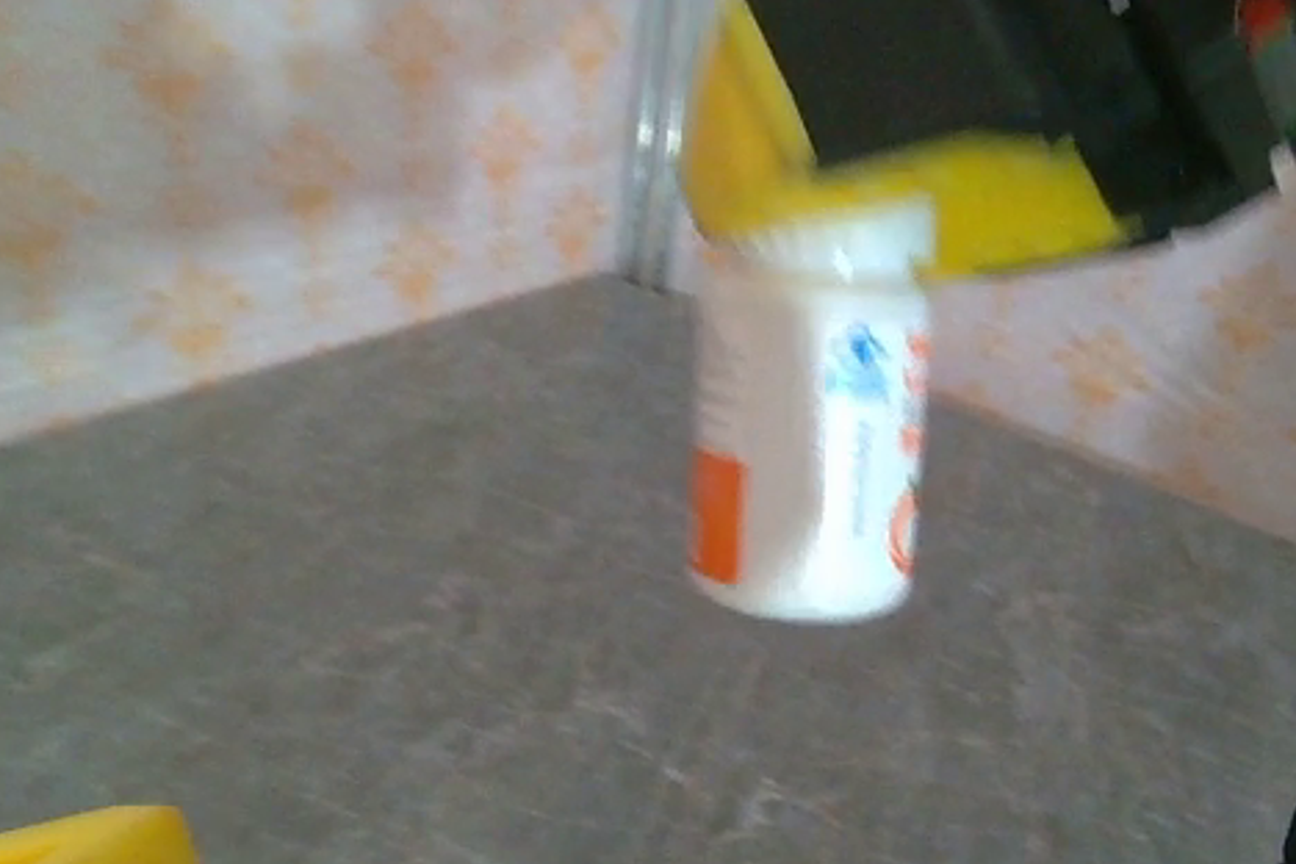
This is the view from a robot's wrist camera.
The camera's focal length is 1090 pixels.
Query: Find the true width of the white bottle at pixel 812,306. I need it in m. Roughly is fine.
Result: Best guess: 0.04 m.
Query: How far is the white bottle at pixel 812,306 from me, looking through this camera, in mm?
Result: Close to 186 mm.
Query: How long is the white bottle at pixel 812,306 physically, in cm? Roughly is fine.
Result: 7 cm or so.
